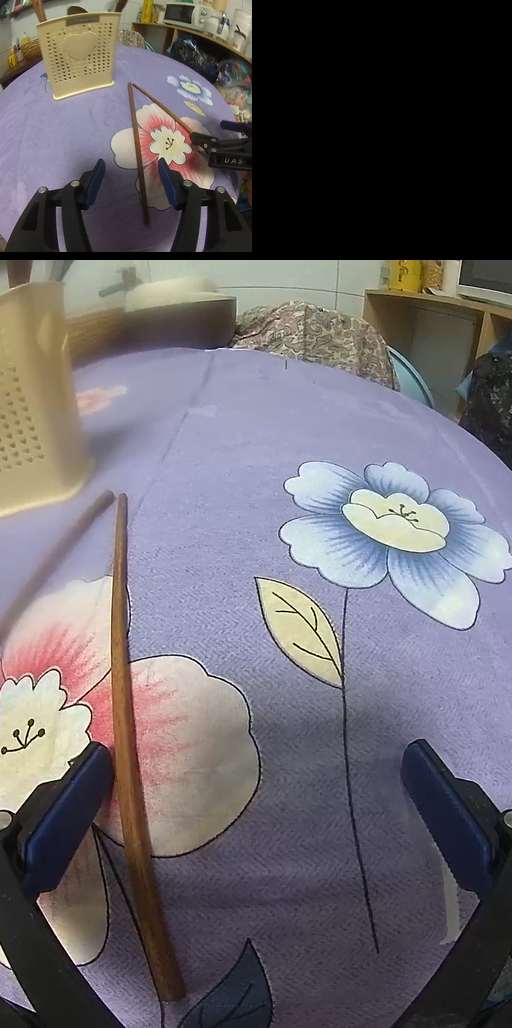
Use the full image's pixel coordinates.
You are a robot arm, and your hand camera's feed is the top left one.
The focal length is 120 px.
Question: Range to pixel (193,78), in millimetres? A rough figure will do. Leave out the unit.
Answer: 327

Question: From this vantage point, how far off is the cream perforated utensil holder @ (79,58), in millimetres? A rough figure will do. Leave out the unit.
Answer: 167

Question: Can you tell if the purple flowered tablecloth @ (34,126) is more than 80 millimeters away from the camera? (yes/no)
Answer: Yes

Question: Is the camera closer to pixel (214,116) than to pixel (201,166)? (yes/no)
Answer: No

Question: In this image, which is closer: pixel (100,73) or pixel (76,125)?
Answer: pixel (76,125)

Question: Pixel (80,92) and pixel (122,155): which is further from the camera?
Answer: pixel (80,92)

